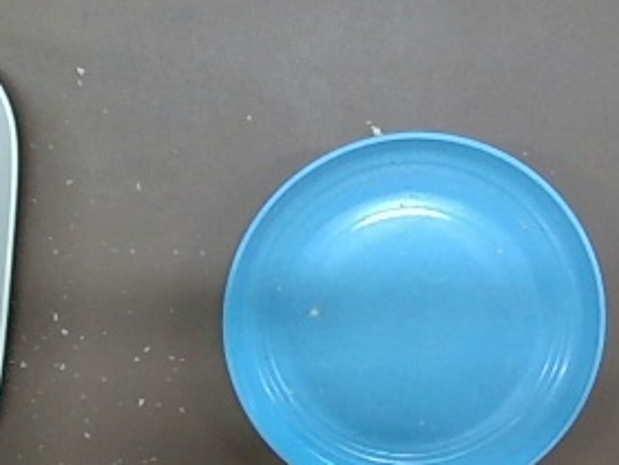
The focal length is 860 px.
Distance of pixel column 100, row 191 from the lens in mm? Use a full sentence.
=> The picture puts pixel column 100, row 191 at a depth of 462 mm.
Pixel column 138, row 156 and pixel column 100, row 191: distance in mm? Use a full sentence.
=> distance from pixel column 138, row 156 to pixel column 100, row 191 is roughly 28 mm
Depth to pixel column 496, row 52, please. Measure in mm. Use a full sentence.
=> The z-distance from the camera to pixel column 496, row 52 is 455 mm.
